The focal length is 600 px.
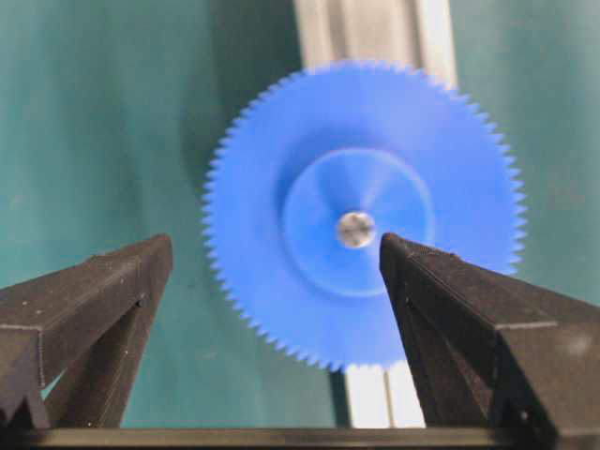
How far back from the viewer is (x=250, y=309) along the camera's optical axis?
202mm

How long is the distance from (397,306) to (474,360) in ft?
0.15

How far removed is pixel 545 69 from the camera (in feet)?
0.74

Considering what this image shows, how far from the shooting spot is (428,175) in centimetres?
17.4

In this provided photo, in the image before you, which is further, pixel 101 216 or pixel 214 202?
pixel 101 216

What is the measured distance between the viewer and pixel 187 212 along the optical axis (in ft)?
0.83

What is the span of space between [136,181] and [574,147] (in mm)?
177

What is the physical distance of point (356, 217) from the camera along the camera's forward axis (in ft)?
0.57

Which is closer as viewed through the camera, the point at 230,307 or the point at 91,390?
the point at 91,390

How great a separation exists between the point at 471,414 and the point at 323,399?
14.0cm

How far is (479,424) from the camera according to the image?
121 millimetres

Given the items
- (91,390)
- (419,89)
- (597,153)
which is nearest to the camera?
(91,390)

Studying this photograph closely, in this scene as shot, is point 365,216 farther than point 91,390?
Yes

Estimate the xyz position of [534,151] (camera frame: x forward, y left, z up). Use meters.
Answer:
(0.235, -0.097, 0.028)

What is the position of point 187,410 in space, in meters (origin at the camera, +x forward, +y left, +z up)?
(0.268, 0.045, -0.085)

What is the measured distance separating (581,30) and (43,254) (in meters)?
0.24

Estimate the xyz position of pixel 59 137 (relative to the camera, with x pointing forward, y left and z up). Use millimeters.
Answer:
(253, 98, 36)

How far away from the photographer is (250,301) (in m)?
0.20

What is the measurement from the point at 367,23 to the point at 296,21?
2.9cm

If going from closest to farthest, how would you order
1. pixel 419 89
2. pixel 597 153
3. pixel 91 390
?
1. pixel 91 390
2. pixel 419 89
3. pixel 597 153

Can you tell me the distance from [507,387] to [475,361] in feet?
0.04

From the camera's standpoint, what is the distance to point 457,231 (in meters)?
0.18

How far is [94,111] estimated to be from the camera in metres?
0.25
